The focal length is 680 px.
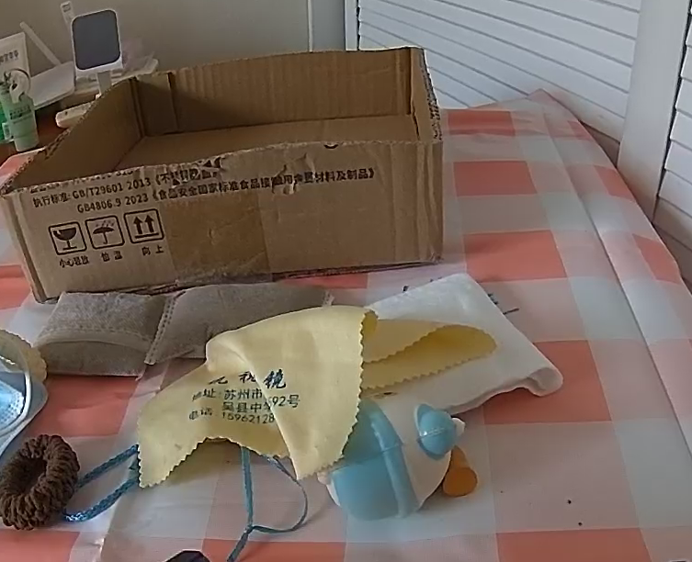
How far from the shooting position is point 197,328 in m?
0.332

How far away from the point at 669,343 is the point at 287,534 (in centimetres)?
20.8

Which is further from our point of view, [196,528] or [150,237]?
[150,237]

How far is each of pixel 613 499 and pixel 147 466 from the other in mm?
190

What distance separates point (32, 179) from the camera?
39.6 centimetres

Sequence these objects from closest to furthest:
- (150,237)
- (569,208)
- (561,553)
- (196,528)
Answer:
(561,553) → (196,528) → (150,237) → (569,208)

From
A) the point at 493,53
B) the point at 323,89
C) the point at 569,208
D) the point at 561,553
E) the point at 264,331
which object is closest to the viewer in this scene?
the point at 561,553

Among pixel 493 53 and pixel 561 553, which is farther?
pixel 493 53

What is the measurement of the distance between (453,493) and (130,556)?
0.128m

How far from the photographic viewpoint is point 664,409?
27.6 centimetres

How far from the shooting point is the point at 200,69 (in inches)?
22.26

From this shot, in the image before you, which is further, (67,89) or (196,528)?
(67,89)

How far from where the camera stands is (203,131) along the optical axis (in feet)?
1.931

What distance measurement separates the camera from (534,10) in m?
0.649

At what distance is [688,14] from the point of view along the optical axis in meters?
0.412

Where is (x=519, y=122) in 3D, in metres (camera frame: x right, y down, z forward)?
(0.147, -0.142, 0.577)

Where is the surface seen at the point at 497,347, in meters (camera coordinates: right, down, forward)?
(0.067, 0.029, 0.295)

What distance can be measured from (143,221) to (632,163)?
0.370 meters

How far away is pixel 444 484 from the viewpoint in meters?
0.246

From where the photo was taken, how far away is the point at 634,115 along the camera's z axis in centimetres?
49.2

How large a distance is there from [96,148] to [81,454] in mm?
284

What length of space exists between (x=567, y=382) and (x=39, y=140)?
782 mm

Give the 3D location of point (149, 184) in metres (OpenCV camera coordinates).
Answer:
(-0.106, -0.054, 0.357)
